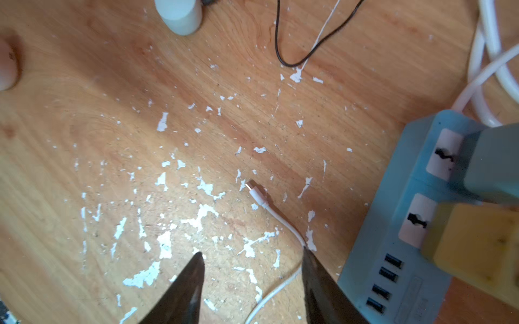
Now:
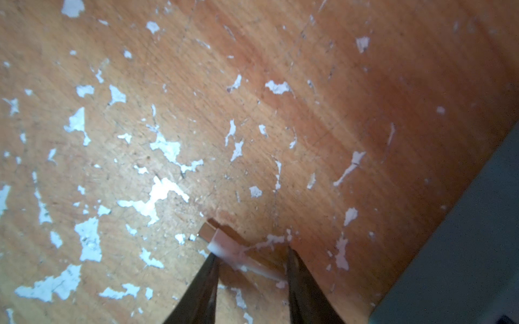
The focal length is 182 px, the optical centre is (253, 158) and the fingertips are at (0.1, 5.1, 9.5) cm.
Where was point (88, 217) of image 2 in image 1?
[165, 231]
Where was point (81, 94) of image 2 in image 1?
[164, 166]
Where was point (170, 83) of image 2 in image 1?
[206, 154]
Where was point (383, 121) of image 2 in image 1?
[318, 159]
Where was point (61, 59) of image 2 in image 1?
[155, 150]
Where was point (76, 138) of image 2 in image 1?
[160, 188]
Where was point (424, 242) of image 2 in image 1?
[360, 227]
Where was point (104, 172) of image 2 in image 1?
[174, 204]
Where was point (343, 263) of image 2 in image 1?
[312, 246]
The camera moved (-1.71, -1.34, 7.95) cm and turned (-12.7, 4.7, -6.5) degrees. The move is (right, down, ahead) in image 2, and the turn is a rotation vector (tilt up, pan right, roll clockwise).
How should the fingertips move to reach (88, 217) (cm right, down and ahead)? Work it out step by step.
In image 1: (165, 231)
Lens distortion: small
Corrected for the turn = (165, 231) rotated by (12.7, -4.7, 6.5) degrees = (146, 179)
Disparity in x = 146 - 88 = 58 px
Pixels from centre = 146 - 253 = -107 px
Depth = (focal length * move right - pixels from centre * move ahead) / disparity = (182 * (-1.71) - (-107) * 7.95) / 58 = (-311.22 - (-850.65)) / 58 = 539.43 / 58 = 9.3 cm
Right of the camera = (x - centre x) * depth / focal length = (88 - 253) * 9.3 / 182 = -8.4 cm
Down from the camera = (y - centre y) * depth / focal length = (217 - 158) * 9.3 / 182 = 3.0 cm
From the fingertips = (right, down, depth) - fingertips = (-8.4, 3.0, 9.3) - (0.1, 5.1, 9.5) = (-8.5, -2.1, -0.2) cm
Between the fingers? no
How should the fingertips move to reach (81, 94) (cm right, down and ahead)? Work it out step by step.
In image 1: (164, 166)
Lens distortion: small
Corrected for the turn = (164, 166) rotated by (12.7, -4.7, 6.5) degrees = (144, 113)
Disparity in x = 144 - 81 = 63 px
Pixels from centre = 144 - 253 = -109 px
Depth = (focal length * move right - pixels from centre * move ahead) / disparity = (182 * (-1.71) - (-109) * 7.95) / 63 = (-311.22 - (-866.55)) / 63 = 555.33 / 63 = 8.8 cm
Right of the camera ~ -8.4 cm
Down from the camera ~ -2.9 cm
From the fingertips = (right, down, depth) - fingertips = (-8.4, -2.9, 8.8) - (0.1, 5.1, 9.5) = (-8.5, -8.0, -0.7) cm
Between the fingers? no
